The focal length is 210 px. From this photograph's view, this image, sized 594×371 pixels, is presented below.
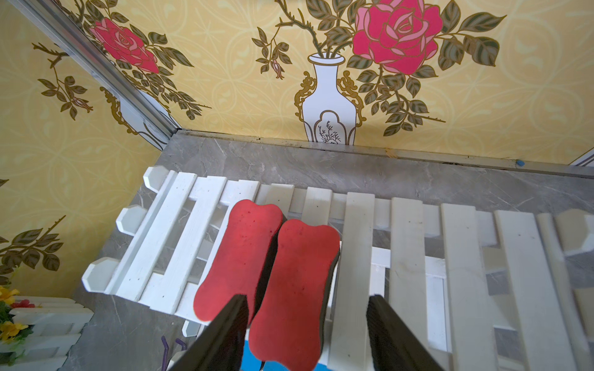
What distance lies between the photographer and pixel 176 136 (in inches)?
25.93

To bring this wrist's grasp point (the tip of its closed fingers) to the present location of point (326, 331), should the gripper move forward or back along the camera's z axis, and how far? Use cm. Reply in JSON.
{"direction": "forward", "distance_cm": 2.4}

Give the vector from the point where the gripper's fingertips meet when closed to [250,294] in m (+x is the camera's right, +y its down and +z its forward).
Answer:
(-0.030, 0.005, 0.020)

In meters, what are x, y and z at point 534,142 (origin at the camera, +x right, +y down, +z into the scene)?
(0.447, -0.081, 0.401)

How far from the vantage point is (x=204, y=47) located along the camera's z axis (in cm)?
41.5

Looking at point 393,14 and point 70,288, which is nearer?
point 393,14

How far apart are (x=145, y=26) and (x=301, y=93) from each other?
32.5 centimetres

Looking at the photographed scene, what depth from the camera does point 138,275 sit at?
0.155 m

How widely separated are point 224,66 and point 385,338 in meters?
0.506

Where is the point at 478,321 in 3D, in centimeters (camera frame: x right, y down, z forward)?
(9.2, 6.6, 10.9)

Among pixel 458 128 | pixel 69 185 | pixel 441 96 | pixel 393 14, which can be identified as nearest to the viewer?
pixel 393 14

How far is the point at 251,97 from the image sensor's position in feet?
1.622

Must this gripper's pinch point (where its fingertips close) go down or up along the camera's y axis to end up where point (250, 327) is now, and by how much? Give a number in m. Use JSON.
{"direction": "down", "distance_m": 0.018}

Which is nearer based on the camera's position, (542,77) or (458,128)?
(542,77)

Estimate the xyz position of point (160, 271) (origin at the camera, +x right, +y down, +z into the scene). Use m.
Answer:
(-0.109, 0.060, 0.159)

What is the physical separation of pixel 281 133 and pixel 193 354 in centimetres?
54.7

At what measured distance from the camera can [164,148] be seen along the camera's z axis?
2.284 ft

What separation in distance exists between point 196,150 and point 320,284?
61.6 cm

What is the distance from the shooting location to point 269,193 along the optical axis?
0.168 meters

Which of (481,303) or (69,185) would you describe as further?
(69,185)

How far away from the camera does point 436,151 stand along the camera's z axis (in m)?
0.486

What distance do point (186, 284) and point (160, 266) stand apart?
0.032 metres

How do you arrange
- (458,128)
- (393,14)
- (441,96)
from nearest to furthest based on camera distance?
1. (393,14)
2. (441,96)
3. (458,128)

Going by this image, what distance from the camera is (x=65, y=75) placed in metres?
0.457

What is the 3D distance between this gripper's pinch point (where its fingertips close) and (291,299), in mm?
17

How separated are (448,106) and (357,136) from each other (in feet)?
0.615

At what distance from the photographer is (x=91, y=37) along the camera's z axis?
1.518 feet
